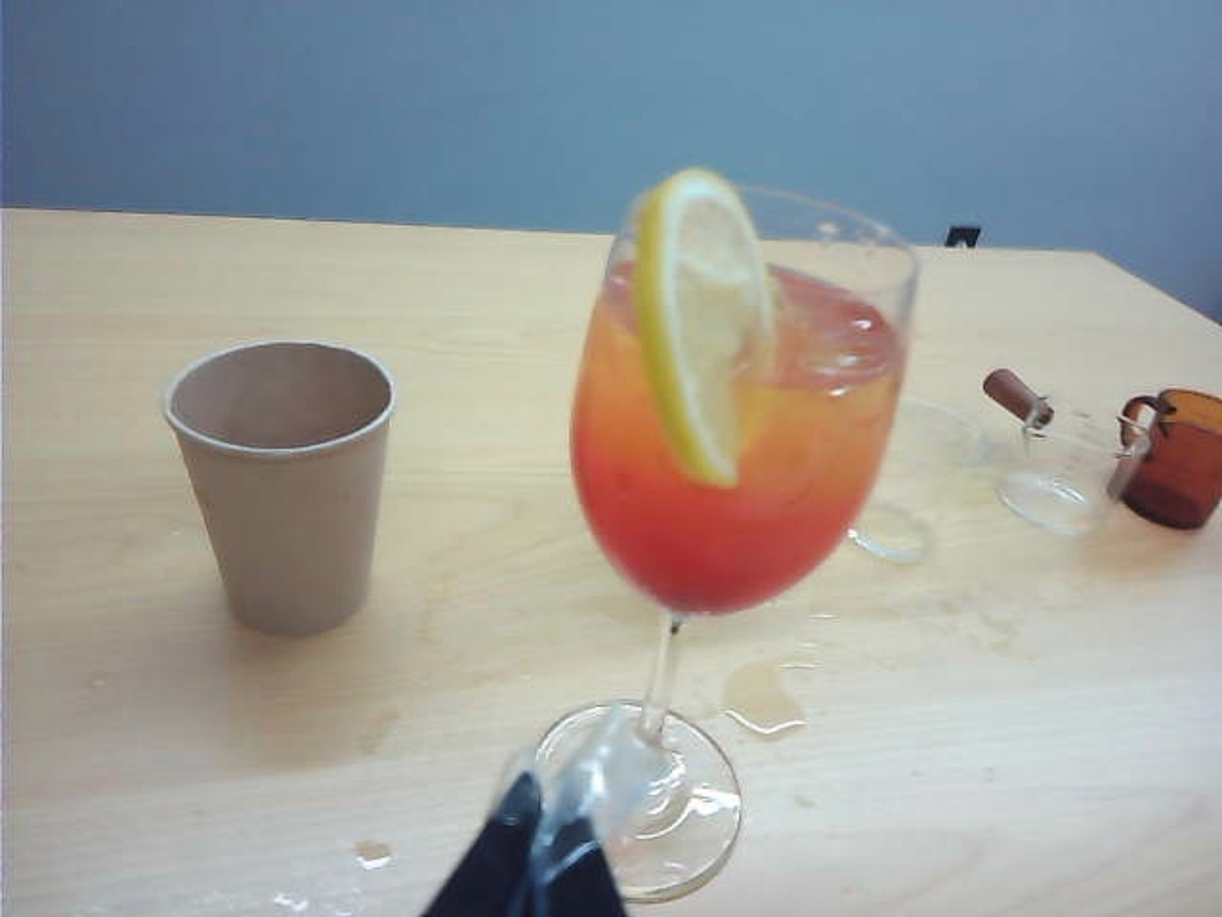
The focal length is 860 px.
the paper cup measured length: 10.9 centimeters.
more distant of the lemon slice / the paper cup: The paper cup.
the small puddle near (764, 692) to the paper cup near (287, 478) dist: 19.6 centimeters.
